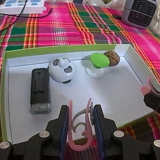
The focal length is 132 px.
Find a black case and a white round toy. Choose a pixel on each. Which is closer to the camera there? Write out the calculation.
Black case: at (40, 92), depth ~ 16.1 cm
White round toy: at (62, 70), depth ~ 19.8 cm
Comparison: 16.1 < 19.8
Closer to the camera: black case
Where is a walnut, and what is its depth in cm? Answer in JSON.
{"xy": [112, 58], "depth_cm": 23.5}
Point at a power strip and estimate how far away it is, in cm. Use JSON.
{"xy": [21, 4], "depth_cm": 32.2}
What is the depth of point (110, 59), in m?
0.236
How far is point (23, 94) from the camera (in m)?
0.177
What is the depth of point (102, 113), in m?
0.102
